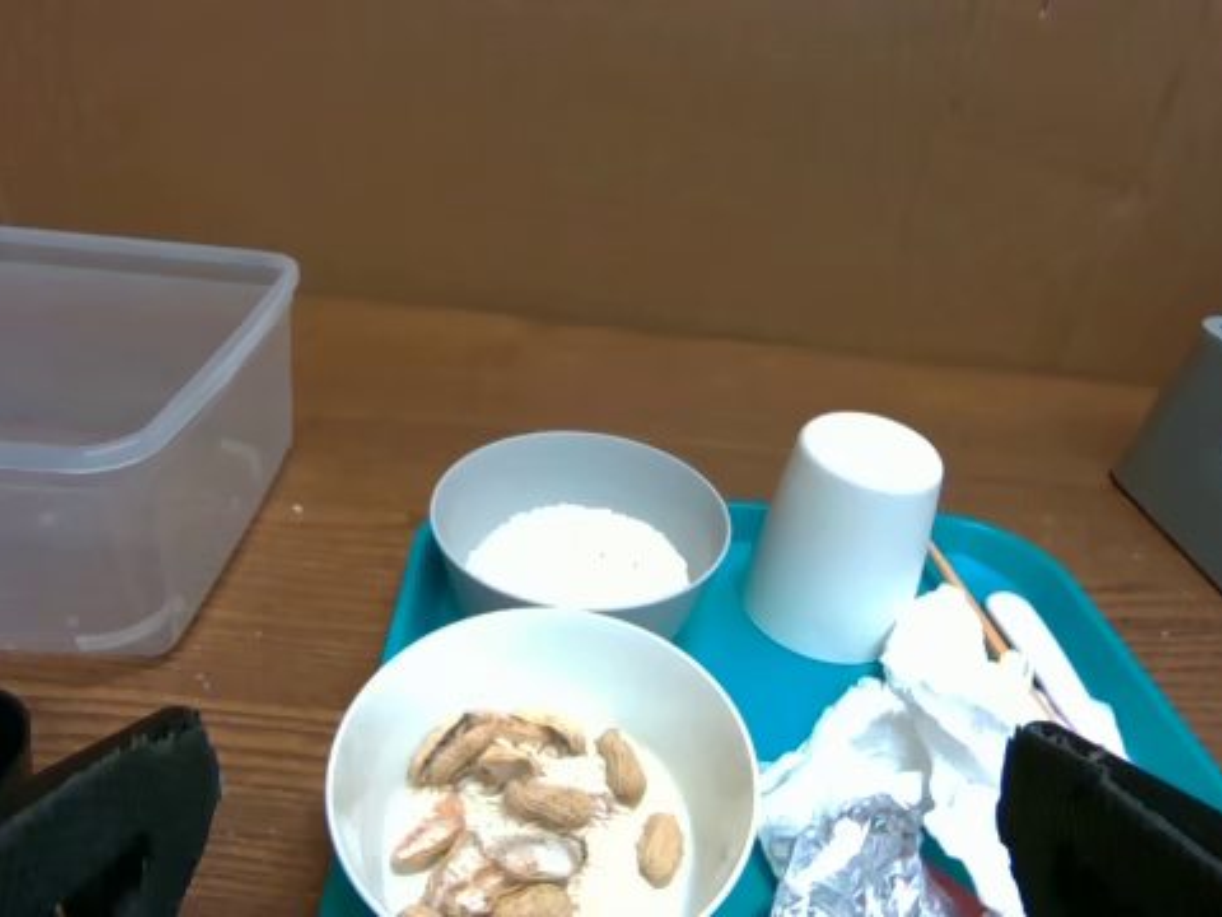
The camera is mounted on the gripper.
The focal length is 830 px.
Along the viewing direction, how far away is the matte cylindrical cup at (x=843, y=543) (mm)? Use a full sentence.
From where the picture was taken, the matte cylindrical cup at (x=843, y=543) is about 315 millimeters away.
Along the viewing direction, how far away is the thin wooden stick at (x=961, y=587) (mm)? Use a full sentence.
From where the picture was taken, the thin wooden stick at (x=961, y=587) is about 353 millimeters away.
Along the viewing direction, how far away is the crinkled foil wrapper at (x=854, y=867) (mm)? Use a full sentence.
From where the picture was taken, the crinkled foil wrapper at (x=854, y=867) is about 232 millimeters away.
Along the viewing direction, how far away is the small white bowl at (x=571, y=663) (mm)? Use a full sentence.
From where the picture was taken, the small white bowl at (x=571, y=663) is about 282 millimeters away.
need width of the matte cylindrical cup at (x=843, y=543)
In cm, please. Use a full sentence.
A gripper closing on the matte cylindrical cup at (x=843, y=543) needs an opening of about 6.3 centimeters.
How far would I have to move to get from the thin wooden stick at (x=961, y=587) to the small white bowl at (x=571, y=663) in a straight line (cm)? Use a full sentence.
As the crow flies, the thin wooden stick at (x=961, y=587) to the small white bowl at (x=571, y=663) is 17.9 centimeters.
